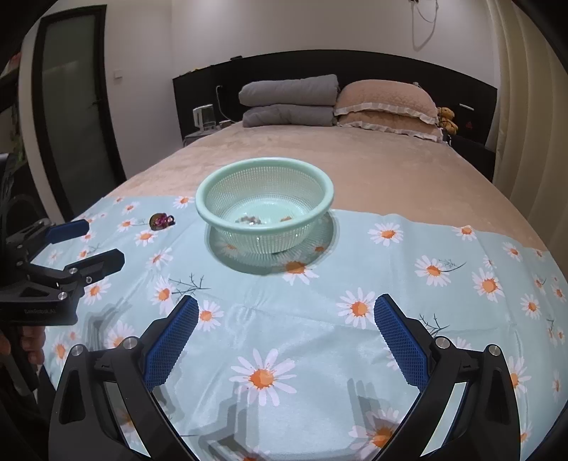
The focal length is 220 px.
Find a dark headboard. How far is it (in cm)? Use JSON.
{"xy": [296, 67], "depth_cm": 130.5}
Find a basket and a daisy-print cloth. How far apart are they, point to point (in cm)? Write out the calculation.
Basket: pixel (265, 204), depth ≈ 41.1 cm
Daisy-print cloth: pixel (287, 368), depth ≈ 18.5 cm
Difference across the image ≈ 19.4 cm
Depth difference = 41.1 - 18.5 = 22.6 cm
Distance = √(difference across the image² + depth difference²) = √(19.4² + 22.6²) = 29.8 cm
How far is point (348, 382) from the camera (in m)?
0.167
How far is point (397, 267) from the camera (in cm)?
26.5
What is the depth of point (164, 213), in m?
0.403
